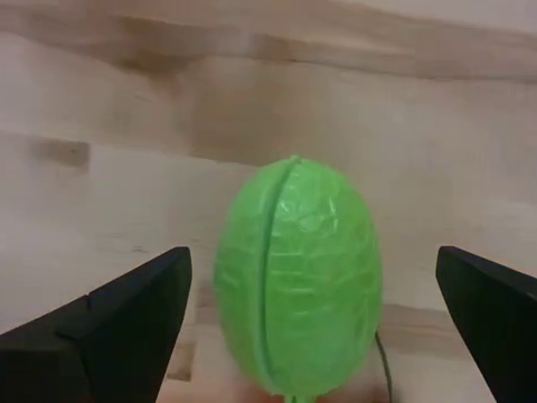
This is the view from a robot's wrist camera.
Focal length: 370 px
Depth estimate for the green ribbed toy vegetable, please. Use mm.
=> The green ribbed toy vegetable has a depth from the camera of 94 mm.
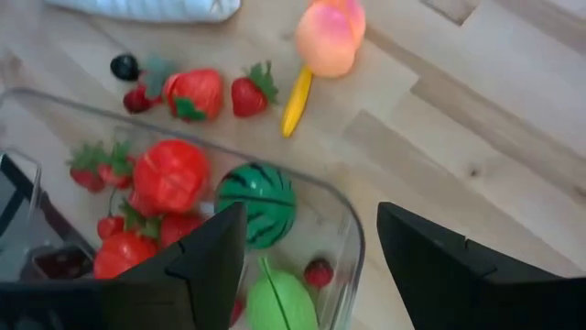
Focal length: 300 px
Depth estimate for the dark berry, please. Use mm.
=> The dark berry has a depth from the camera of 273 mm.
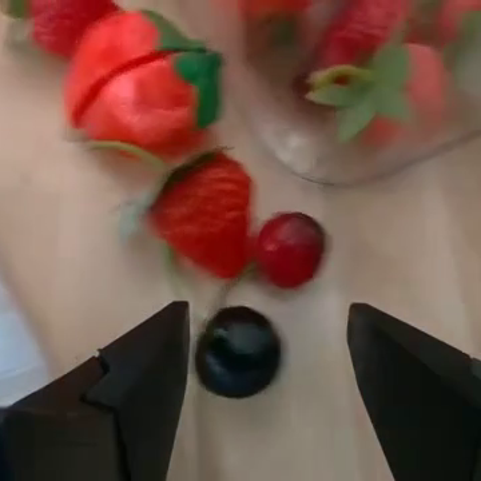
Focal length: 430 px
Depth estimate for the dark berry, please. Use mm.
=> The dark berry has a depth from the camera of 113 mm.
